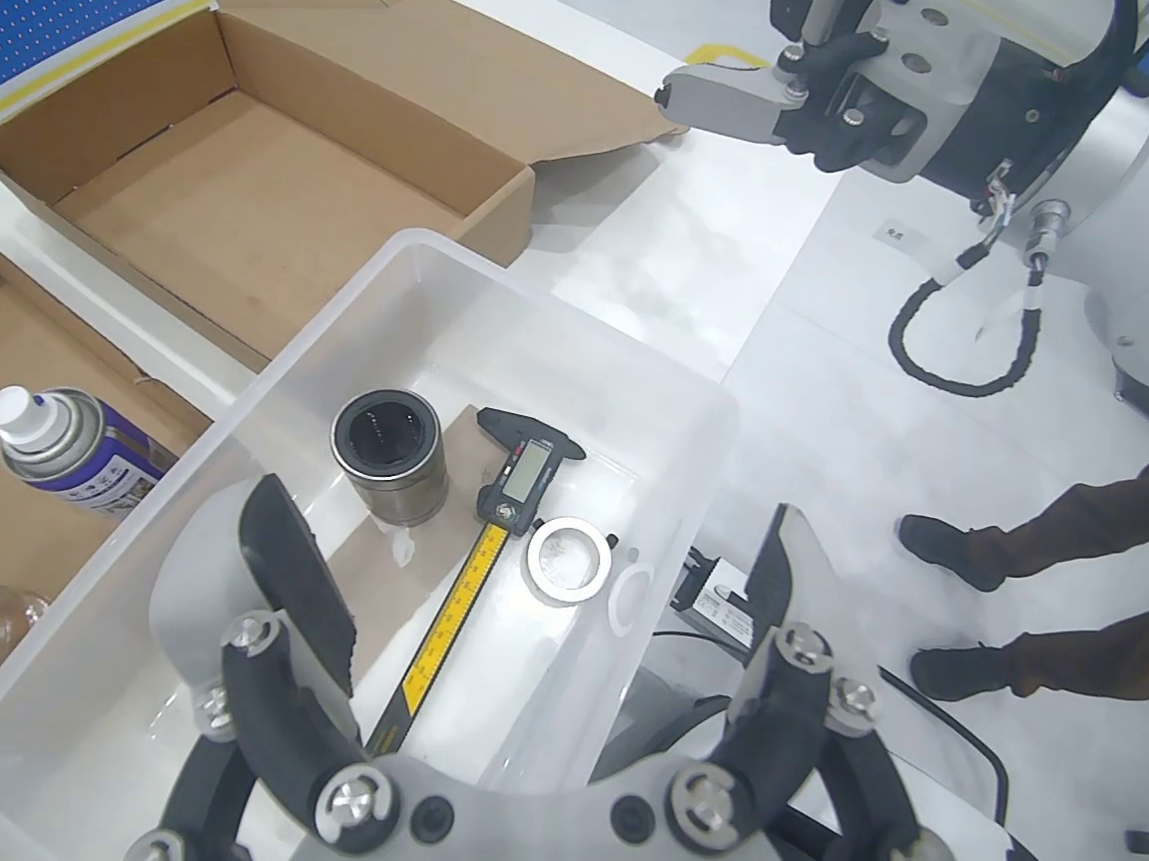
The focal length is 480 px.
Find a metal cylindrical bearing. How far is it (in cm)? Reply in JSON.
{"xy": [388, 444], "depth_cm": 24.6}
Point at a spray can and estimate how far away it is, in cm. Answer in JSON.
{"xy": [65, 440], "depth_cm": 18.2}
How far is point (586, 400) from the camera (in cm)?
28.9
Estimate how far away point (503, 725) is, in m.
0.252
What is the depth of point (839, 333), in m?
1.383
